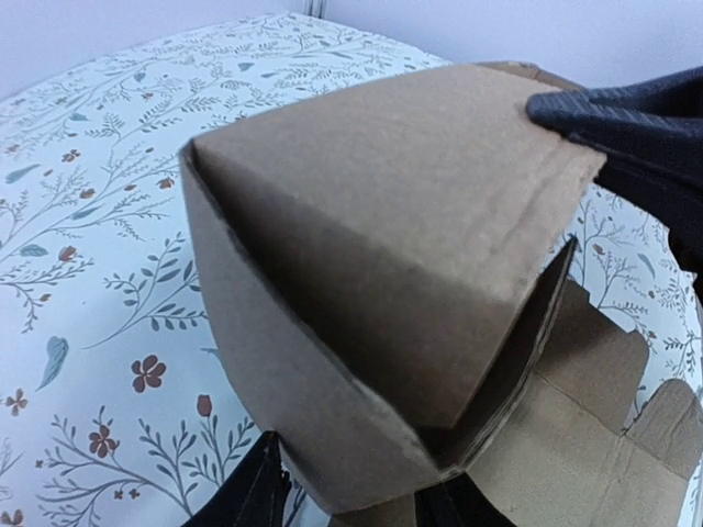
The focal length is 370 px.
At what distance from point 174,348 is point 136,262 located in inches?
2.24

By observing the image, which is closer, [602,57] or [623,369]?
[623,369]

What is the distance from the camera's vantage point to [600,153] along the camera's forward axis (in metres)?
0.063

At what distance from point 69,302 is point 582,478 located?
0.259 metres

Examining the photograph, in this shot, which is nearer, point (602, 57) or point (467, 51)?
point (602, 57)

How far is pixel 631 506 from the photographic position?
0.379ft

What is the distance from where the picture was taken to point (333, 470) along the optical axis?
78 mm

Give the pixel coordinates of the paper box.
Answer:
[374,251]

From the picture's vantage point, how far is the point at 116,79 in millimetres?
323

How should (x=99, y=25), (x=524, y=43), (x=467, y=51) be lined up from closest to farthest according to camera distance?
(x=99, y=25)
(x=524, y=43)
(x=467, y=51)

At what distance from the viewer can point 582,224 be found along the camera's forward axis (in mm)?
262

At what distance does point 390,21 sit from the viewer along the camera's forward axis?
57.0 centimetres

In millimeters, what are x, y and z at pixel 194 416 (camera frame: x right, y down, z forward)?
(-60, 63, 130)

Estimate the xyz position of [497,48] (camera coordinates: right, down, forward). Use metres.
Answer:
(0.231, -0.325, 0.489)

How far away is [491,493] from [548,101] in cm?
14.0

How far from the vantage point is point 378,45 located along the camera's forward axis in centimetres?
48.8

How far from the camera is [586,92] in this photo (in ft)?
0.242

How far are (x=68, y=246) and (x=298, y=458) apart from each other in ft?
0.579
